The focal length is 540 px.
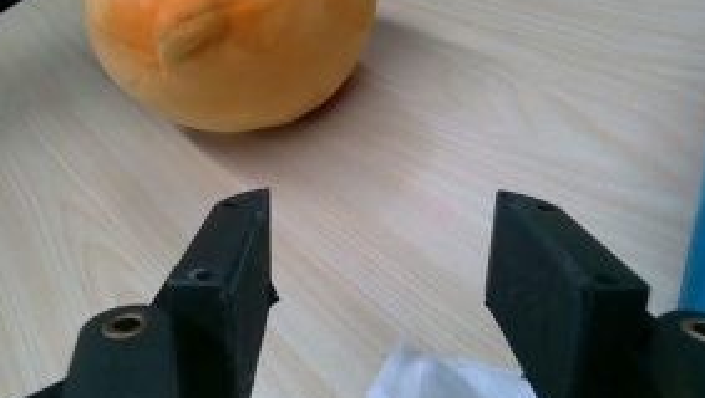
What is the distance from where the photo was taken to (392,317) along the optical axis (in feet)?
0.61

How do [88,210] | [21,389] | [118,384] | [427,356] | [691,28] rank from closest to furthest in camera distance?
[118,384], [427,356], [21,389], [691,28], [88,210]

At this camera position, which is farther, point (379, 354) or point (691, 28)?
point (691, 28)

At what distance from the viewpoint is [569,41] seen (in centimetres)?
25.5

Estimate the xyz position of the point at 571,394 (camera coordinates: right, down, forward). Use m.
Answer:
(0.030, 0.027, 0.075)

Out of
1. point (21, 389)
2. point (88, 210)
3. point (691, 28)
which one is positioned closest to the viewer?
point (21, 389)

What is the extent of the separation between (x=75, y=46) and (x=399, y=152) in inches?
12.34

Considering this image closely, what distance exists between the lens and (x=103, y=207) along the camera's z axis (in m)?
0.27

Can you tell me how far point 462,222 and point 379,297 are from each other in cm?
4.2

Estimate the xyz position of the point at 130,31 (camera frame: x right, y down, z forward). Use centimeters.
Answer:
(-8.8, -6.7, 21.0)

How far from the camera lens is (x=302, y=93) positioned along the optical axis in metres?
0.24

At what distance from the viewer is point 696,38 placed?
0.23 meters

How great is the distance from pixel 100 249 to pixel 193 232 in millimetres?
48

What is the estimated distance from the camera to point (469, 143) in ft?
0.75

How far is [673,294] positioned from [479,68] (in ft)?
0.45

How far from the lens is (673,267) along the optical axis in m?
0.17

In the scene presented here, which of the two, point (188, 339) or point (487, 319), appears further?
point (487, 319)

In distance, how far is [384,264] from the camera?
201 millimetres

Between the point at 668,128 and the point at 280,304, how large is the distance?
160 millimetres

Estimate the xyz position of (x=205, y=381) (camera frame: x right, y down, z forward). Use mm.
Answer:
(-20, 25, 72)

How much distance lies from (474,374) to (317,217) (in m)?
0.09

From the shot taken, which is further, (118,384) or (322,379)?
(322,379)

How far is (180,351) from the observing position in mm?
70
